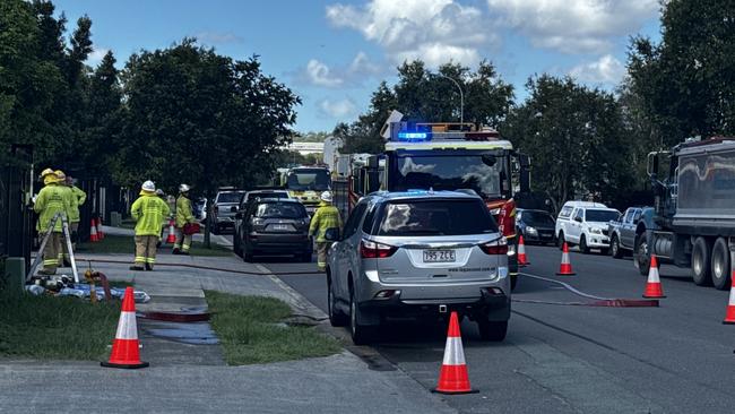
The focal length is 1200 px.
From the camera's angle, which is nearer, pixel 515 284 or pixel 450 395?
pixel 450 395

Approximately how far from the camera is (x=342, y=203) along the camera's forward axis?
35438mm

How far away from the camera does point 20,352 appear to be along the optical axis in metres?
12.2

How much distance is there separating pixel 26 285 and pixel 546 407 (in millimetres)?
10560

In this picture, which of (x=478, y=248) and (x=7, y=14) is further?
(x=7, y=14)

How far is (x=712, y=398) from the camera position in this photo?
10.5 meters

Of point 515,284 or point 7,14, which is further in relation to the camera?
point 7,14

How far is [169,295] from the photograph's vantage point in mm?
19578

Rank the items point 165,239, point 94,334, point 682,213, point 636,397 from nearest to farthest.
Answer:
point 636,397 → point 94,334 → point 682,213 → point 165,239

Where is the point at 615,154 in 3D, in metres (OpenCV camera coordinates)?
(12.67, -2.68, 61.38)

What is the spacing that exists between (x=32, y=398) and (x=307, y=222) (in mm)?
22803

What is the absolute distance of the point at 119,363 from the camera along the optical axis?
11.5m

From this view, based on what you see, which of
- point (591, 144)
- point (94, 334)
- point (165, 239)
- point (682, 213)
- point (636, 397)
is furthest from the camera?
point (591, 144)

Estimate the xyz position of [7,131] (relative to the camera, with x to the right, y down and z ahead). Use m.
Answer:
(-4.98, -1.04, 16.61)

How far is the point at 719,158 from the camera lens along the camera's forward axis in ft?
82.4

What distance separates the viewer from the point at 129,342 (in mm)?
11641

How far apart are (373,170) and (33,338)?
10.0m

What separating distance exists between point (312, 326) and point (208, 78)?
20733 mm

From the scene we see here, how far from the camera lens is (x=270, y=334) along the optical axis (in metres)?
14.8

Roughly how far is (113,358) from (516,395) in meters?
3.87

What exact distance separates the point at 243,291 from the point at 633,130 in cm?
5597

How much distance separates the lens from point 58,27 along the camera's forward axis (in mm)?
40562

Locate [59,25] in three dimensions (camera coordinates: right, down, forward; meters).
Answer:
(-10.42, -6.14, 40.66)
